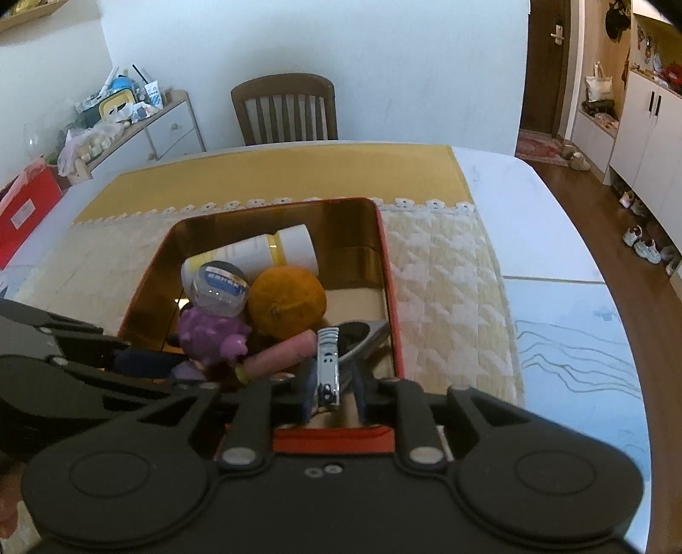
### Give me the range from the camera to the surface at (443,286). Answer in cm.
25.5 centimeters.

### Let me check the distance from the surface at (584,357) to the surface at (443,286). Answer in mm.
139 millimeters.

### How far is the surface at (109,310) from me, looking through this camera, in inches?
11.2 inches.

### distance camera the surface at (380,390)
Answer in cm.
9.6 centimeters.

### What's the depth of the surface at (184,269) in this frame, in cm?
22.8 centimeters.

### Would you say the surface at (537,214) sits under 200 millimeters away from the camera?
No.

